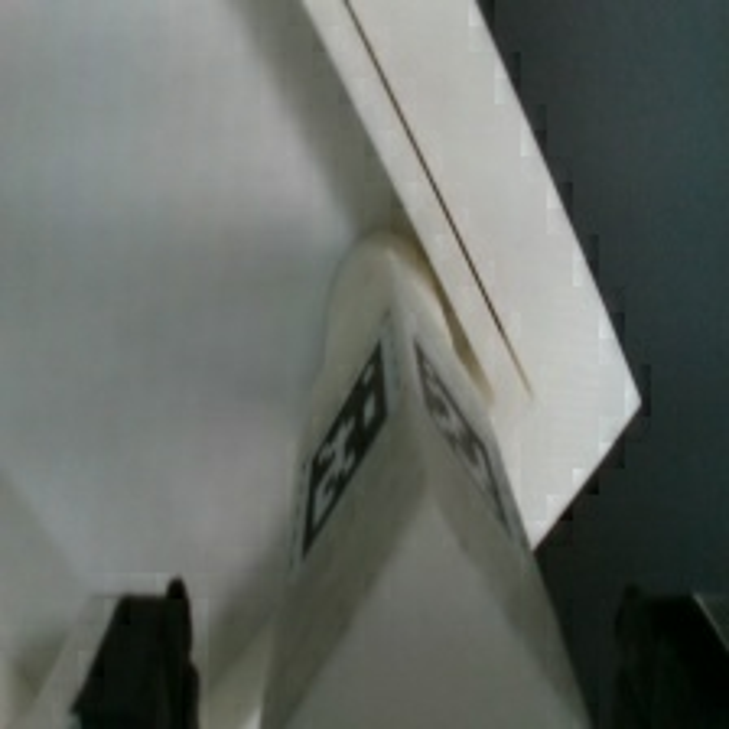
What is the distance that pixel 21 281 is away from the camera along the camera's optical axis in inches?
5.68

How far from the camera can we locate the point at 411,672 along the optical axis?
0.059m

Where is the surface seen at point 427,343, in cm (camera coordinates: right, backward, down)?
(1.1, -10.1, -0.2)

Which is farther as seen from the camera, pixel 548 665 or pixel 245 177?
pixel 245 177

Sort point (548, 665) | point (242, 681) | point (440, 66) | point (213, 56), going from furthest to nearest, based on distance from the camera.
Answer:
1. point (242, 681)
2. point (213, 56)
3. point (440, 66)
4. point (548, 665)

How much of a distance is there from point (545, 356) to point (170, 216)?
102mm

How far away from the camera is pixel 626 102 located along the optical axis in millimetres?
144

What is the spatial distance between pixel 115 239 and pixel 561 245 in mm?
118

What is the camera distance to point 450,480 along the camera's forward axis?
0.066m

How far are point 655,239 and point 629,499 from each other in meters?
0.048

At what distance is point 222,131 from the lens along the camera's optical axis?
0.139 metres

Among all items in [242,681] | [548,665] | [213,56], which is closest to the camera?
[548,665]

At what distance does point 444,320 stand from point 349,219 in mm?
34

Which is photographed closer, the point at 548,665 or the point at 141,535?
the point at 548,665

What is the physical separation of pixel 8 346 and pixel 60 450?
0.86 inches

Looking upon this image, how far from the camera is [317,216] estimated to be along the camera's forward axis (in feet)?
0.473

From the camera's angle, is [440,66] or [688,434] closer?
[440,66]

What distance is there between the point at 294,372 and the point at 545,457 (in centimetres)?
7.2

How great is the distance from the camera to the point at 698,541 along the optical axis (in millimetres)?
173

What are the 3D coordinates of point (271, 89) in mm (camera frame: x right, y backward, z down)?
(-26, -137, -40)

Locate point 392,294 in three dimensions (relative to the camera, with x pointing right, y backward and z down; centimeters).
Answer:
(0.5, -10.4, -0.7)

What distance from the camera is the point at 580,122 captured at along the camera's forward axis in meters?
0.145

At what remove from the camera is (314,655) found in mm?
62
